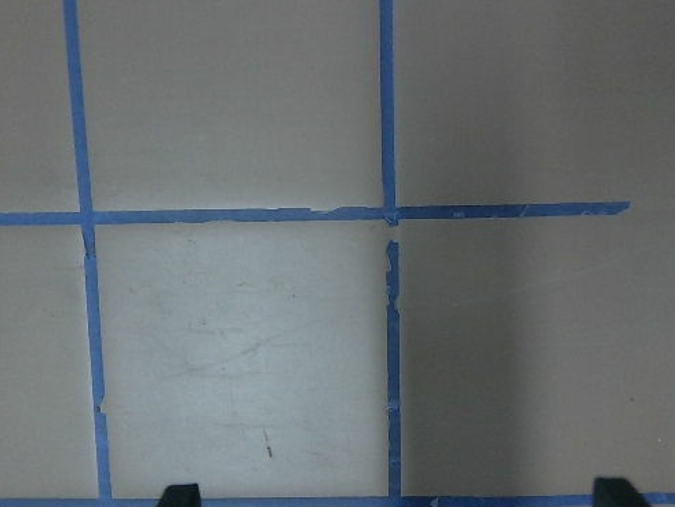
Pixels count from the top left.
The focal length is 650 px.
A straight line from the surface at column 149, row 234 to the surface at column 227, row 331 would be 10 cm long.
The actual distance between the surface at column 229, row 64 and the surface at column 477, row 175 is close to 21 cm.
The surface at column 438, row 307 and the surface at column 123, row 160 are 27 cm apart.
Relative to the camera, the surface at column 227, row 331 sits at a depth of 52 cm.
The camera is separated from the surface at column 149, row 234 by 51 cm.
